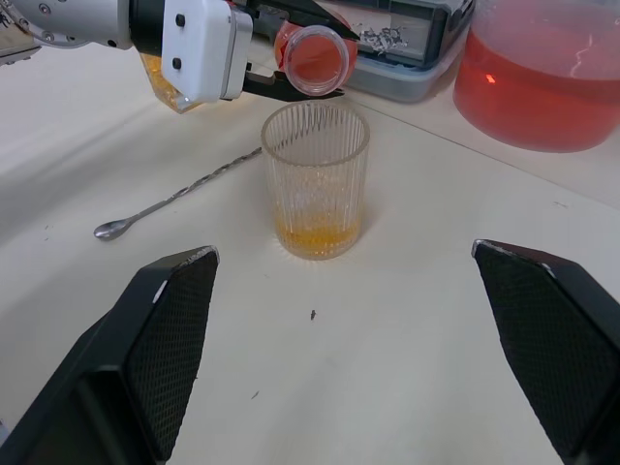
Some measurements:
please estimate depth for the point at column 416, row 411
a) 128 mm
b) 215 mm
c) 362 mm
b
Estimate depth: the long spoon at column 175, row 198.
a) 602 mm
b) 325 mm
b
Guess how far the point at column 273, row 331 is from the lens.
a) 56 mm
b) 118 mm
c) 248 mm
c
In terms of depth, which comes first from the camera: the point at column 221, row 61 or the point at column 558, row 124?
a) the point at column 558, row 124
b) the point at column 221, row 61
b
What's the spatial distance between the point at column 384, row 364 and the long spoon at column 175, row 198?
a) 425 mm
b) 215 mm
b
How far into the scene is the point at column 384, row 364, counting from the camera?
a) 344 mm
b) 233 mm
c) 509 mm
b
